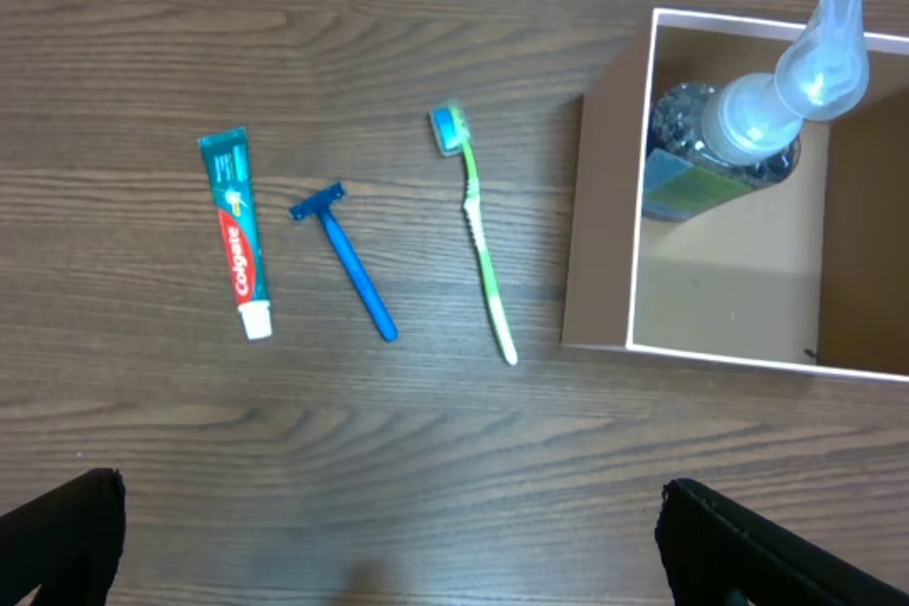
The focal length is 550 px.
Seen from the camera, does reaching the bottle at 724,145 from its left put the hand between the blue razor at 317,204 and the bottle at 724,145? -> yes
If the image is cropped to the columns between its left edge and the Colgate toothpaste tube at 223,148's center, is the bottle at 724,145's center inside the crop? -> no
